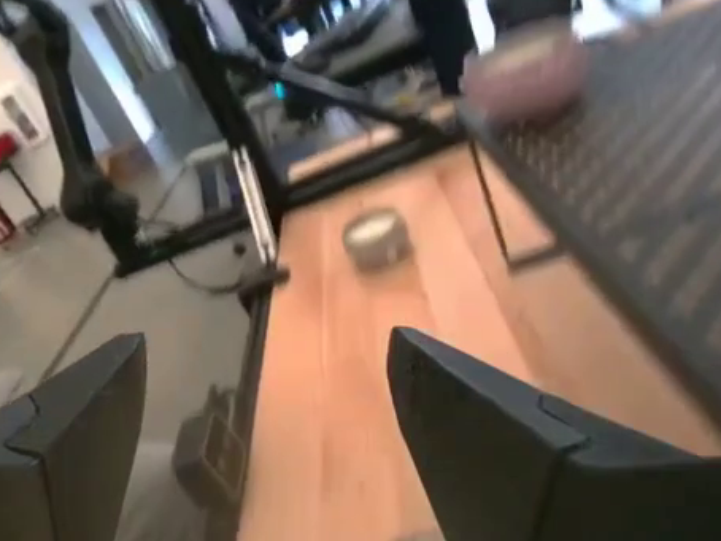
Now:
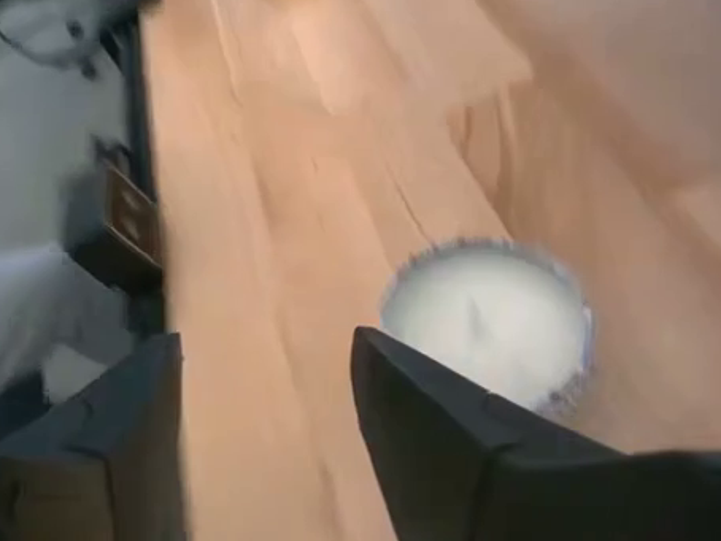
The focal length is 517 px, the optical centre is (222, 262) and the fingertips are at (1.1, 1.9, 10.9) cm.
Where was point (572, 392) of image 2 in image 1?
out of view
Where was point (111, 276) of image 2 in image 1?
[200, 498]
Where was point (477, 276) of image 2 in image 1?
out of view
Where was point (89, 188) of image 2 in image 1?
[198, 427]
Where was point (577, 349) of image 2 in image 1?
out of view
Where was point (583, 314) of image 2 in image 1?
out of view
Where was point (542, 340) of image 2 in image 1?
out of view
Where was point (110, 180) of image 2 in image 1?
[214, 424]
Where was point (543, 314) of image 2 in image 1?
out of view
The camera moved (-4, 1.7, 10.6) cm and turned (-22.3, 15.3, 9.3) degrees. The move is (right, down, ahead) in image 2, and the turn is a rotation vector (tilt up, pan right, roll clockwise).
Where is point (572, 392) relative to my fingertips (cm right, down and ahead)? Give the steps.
Same point in image 1: out of view, so can't triangulate
Estimated depth: about 13.3 cm
Right of the camera = (x - centre x) * depth / focal length = (572 - 222) * 13.3 / 517 = 9.0 cm
Down from the camera = (y - centre y) * depth / focal length = (392 - 262) * 13.3 / 517 = 3.3 cm
From the fingertips = (right, down, depth) - fingertips = (9.0, 3.3, 13.3) - (1.1, 1.9, 10.9) = (7.9, 1.4, 2.4) cm
Would the fingertips close on that exact spot? no
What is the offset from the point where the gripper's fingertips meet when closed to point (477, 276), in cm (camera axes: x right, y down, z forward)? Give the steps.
Same point in image 1: out of view, so can't triangulate
Estimated depth: about 15.3 cm
Right of the camera = (x - centre x) * depth / focal length = (477 - 222) * 15.3 / 517 = 7.5 cm
Down from the camera = (y - centre y) * depth / focal length = (276 - 262) * 15.3 / 517 = 0.4 cm
From the fingertips = (right, down, depth) - fingertips = (7.5, 0.4, 15.3) - (1.1, 1.9, 10.9) = (6.4, -1.5, 4.4) cm
Would the fingertips close on that exact spot? no
